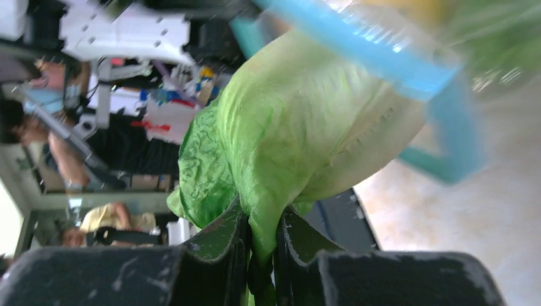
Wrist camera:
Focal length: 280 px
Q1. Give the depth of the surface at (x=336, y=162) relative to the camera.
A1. I'd estimate 13.0 centimetres.

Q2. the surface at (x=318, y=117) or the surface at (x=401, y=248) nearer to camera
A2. The surface at (x=318, y=117) is closest.

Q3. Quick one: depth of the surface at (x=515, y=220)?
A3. About 17.8 centimetres.

